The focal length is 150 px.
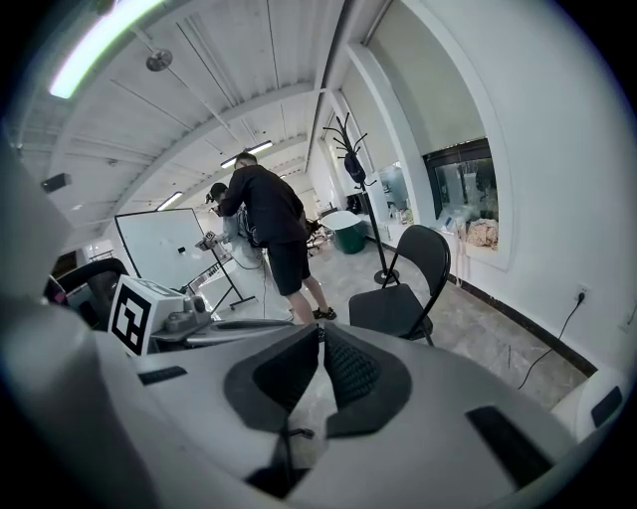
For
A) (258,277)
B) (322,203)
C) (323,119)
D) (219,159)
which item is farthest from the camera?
(322,203)

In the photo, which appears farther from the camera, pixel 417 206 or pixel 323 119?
pixel 323 119

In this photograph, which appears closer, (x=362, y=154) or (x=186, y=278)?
(x=186, y=278)

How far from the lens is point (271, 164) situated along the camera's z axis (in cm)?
451.5

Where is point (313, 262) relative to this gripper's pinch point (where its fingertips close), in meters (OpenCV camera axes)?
(-0.125, 0.179, 2.871)

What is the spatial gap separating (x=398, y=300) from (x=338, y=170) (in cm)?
352.7

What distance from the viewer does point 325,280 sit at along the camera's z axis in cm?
216.2

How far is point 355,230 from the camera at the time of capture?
254.0 centimetres

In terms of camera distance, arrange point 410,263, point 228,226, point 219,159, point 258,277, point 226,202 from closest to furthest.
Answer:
point 226,202 < point 228,226 < point 258,277 < point 410,263 < point 219,159

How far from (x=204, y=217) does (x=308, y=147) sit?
4.12 meters

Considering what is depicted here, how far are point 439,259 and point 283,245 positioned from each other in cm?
87.7

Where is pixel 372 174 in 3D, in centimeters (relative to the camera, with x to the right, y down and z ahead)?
(78.7, -114.3, 202.5)

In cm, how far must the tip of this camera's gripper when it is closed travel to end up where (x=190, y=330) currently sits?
12.1

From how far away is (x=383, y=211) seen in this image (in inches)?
86.10

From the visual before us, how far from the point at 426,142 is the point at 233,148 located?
3.54m

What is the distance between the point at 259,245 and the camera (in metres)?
1.07

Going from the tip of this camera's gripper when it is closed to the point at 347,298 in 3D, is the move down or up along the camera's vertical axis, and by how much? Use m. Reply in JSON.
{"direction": "down", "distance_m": 0.474}

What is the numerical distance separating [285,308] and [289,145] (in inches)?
154.35

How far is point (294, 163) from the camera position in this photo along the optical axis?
15.327 feet

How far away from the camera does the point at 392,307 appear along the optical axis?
0.75 metres

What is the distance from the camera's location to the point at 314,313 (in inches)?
57.98

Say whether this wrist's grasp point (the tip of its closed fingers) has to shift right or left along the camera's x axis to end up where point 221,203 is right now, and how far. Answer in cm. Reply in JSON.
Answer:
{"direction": "left", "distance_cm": 67.4}

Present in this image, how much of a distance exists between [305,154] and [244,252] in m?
4.60

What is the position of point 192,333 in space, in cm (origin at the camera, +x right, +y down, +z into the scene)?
(-12.2, 7.9, 10.8)

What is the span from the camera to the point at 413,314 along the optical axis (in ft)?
2.13

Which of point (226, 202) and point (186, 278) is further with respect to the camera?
point (186, 278)

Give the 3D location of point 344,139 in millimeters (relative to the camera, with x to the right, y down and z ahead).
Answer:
(236, -1049, 1213)
